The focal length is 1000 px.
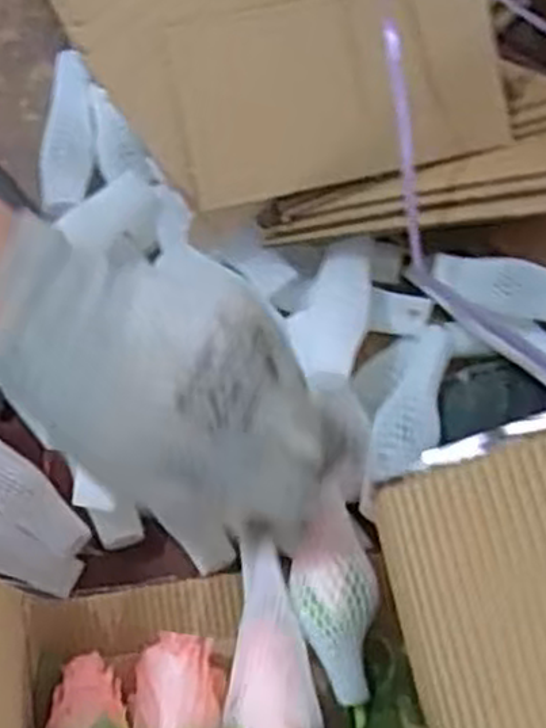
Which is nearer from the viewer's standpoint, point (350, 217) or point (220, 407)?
point (220, 407)

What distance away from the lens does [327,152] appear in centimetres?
44.4

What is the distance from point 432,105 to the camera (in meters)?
0.466

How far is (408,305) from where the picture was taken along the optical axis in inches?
18.50

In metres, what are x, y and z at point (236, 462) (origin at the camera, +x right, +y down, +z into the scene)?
(-0.012, 0.033, 0.326)

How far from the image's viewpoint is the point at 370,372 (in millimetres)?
466

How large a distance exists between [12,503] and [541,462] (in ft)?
0.876

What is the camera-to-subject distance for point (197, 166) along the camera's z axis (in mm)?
446

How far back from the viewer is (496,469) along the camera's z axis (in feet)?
0.888

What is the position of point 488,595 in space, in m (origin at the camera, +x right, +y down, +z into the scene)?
(0.060, 0.064, 0.275)

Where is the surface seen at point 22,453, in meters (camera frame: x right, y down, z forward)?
(-0.119, 0.043, 0.467)

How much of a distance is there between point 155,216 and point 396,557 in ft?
0.829

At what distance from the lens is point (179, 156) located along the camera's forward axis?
0.447m

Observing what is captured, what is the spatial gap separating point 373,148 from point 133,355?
170 millimetres

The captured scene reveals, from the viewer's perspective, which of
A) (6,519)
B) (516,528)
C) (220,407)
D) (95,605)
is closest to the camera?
(516,528)

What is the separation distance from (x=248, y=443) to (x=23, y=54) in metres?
0.326

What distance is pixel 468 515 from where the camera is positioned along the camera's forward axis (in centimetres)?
27.5

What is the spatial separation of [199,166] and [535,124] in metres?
0.152

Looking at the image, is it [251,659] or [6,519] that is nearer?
[251,659]

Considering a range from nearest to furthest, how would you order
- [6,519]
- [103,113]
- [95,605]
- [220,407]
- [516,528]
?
1. [516,528]
2. [220,407]
3. [95,605]
4. [6,519]
5. [103,113]

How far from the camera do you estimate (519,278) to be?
441mm

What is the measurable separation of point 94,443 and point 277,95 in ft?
0.620

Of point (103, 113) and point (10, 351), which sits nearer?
point (10, 351)
